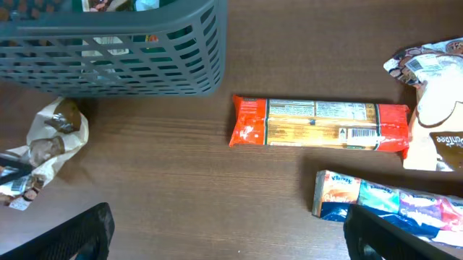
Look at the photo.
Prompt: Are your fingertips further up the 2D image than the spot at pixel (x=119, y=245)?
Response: yes

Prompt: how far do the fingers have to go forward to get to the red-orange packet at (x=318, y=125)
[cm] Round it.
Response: 29 centimetres

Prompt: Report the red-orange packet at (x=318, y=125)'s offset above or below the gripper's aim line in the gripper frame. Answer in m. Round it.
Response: 0.08 metres down

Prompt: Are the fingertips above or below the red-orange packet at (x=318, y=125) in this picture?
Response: below

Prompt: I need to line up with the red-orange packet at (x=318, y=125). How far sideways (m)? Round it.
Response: 0.15 metres to the right

